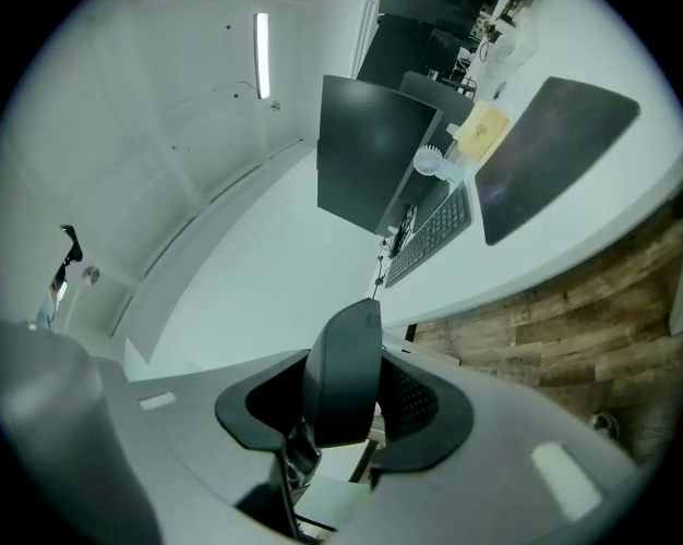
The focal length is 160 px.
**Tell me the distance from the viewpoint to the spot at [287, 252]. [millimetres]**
1723 millimetres.

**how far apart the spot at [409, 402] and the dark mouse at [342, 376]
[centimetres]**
3.6 centimetres.

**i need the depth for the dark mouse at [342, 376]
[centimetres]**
7.5 centimetres.

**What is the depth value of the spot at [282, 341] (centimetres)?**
142.2 centimetres.

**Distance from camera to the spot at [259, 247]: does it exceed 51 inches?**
Yes.

